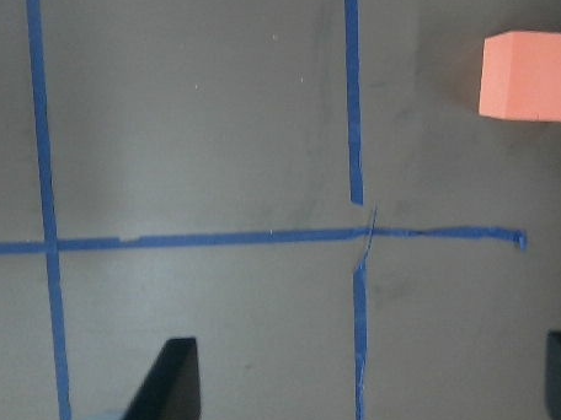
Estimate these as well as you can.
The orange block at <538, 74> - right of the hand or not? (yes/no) Yes.
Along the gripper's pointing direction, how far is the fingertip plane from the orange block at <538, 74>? Roughly 0.235 metres.
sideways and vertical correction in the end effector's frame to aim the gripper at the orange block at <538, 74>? Right 0.129 metres; up 0.081 metres.
